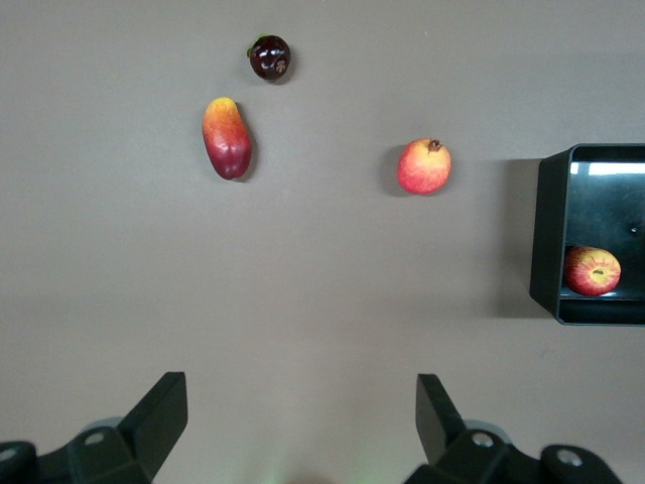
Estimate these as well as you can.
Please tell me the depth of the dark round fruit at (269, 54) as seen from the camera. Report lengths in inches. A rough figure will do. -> About 22 inches.
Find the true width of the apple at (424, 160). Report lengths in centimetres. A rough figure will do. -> About 7 centimetres.
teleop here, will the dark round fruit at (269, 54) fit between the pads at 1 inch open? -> No.
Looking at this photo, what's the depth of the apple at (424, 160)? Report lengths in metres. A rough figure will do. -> About 0.54 metres.
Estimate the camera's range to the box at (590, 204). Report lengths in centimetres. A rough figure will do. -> About 60 centimetres.
